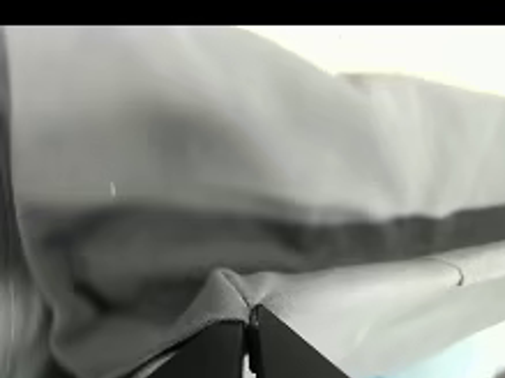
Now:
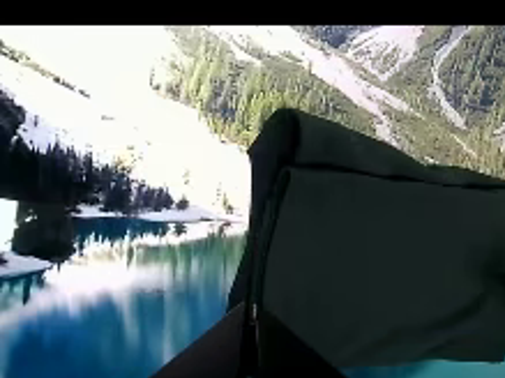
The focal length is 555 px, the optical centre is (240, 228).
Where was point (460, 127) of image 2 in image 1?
out of view
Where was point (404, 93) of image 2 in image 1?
out of view
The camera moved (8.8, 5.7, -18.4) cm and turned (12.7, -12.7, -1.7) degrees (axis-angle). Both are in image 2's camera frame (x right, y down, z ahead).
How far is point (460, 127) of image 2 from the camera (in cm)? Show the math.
Same point in image 1: out of view, so can't triangulate
Estimated depth ≈ 57.5 cm
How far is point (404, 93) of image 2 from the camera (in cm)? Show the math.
Same point in image 1: out of view, so can't triangulate
Estimated depth ≈ 53.7 cm
